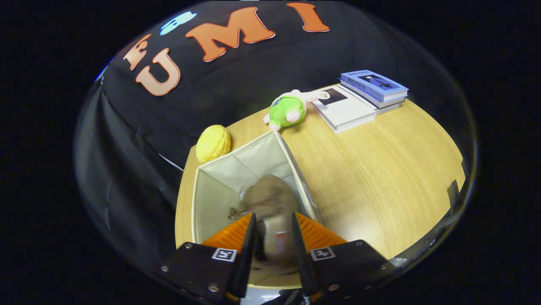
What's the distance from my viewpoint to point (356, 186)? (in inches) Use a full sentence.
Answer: Point (356, 186) is at a depth of 10.7 in.
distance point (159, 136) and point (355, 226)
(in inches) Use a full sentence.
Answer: The actual distance between point (159, 136) and point (355, 226) is close to 44.2 in.
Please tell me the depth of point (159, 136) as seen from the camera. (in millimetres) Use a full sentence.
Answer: The distance from the camera to point (159, 136) is 703 mm.
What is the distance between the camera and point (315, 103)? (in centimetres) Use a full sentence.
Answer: Along the camera's viewing axis, point (315, 103) is 47.6 cm out.
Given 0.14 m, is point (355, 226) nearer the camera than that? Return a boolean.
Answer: false
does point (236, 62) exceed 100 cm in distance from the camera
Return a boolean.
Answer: false
